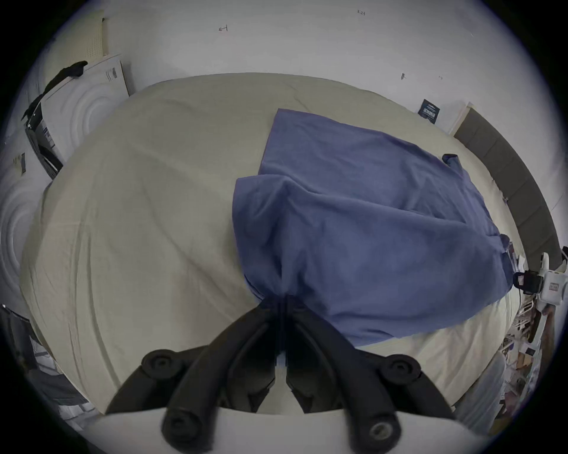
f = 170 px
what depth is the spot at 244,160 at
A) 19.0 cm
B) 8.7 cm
A
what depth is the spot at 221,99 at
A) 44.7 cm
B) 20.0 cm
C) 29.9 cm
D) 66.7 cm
C
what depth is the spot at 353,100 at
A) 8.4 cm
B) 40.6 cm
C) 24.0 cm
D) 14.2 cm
B
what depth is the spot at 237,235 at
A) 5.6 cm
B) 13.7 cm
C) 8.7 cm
B
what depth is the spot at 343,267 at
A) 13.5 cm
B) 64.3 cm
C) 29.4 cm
A
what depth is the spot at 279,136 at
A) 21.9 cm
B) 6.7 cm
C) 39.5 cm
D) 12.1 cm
A
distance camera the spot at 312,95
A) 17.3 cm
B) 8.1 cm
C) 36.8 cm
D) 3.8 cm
C
